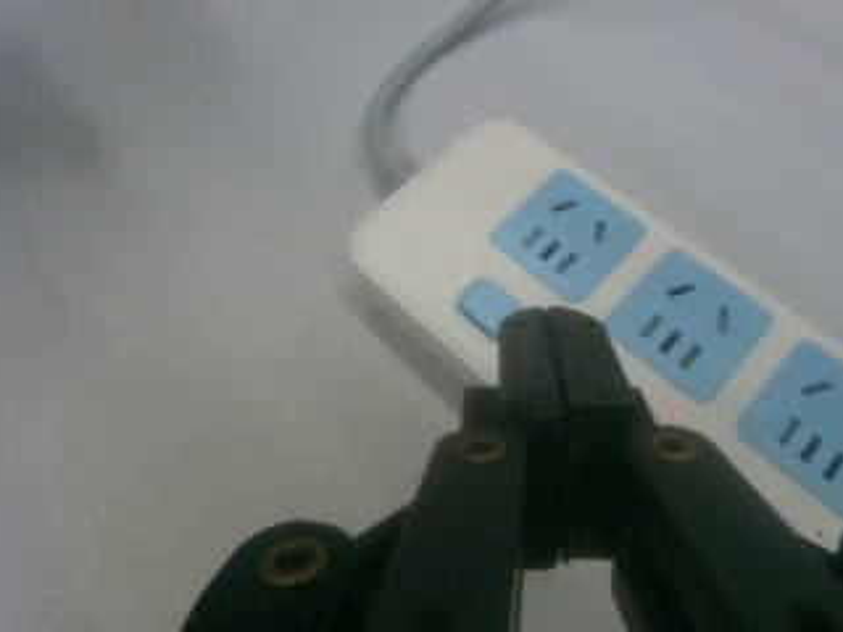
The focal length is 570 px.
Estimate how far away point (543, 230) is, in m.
0.168
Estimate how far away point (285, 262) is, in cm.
20.2
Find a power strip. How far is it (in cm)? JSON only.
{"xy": [504, 233], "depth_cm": 16.8}
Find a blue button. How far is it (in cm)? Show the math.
Position in the image: (486, 304)
Edges: (472, 323), (500, 288)
Apparent size = √((500 − 472)² + (323 − 288)²) = 45 px
Real size ≈ 1.3 cm
Depth = focal length × real size / apparent size = 570 × 1.3 / 45 = 16.5 cm
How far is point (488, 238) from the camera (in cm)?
16.8
